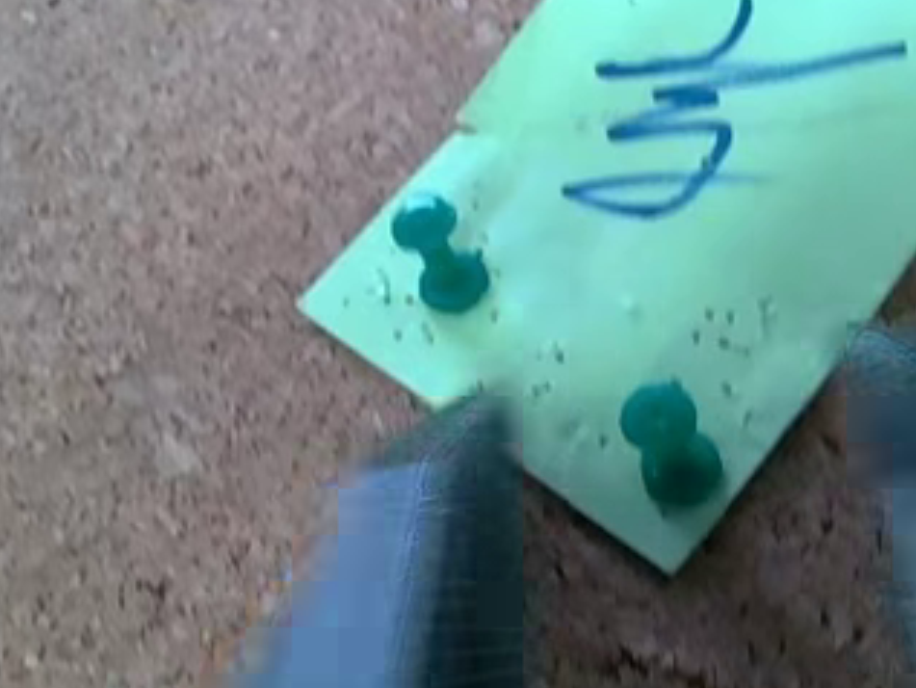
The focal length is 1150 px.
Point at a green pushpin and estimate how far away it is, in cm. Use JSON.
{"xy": [458, 278], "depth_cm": 12.3}
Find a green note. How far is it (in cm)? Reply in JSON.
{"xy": [700, 163], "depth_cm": 12.8}
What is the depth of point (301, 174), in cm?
13.6
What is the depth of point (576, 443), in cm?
11.6
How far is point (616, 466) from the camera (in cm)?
11.5
